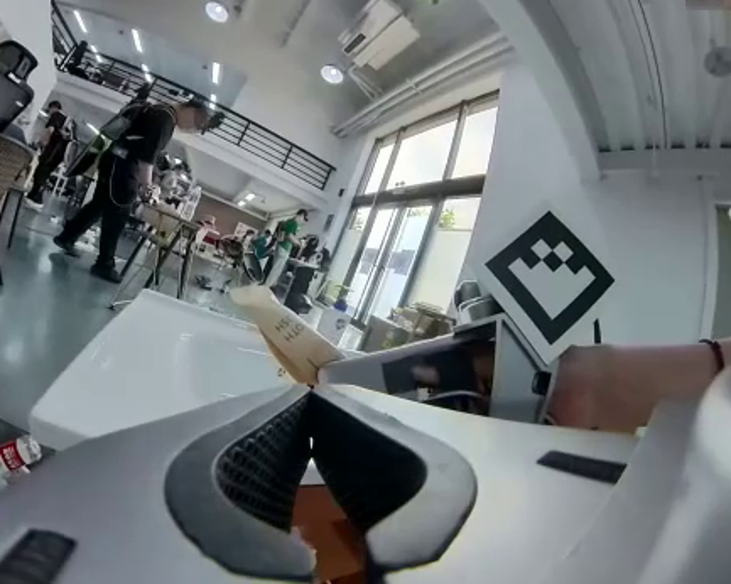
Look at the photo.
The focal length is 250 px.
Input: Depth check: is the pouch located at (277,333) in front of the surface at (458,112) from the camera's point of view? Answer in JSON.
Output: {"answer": true}
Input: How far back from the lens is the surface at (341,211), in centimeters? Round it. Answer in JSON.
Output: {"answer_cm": 554}
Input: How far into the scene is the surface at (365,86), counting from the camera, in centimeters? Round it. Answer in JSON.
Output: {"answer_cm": 467}
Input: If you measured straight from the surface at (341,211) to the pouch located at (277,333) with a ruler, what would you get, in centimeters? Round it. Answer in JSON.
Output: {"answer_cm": 567}
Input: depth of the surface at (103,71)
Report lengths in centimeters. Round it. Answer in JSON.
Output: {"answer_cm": 247}
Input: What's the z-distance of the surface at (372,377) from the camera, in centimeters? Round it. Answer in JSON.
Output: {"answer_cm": 16}
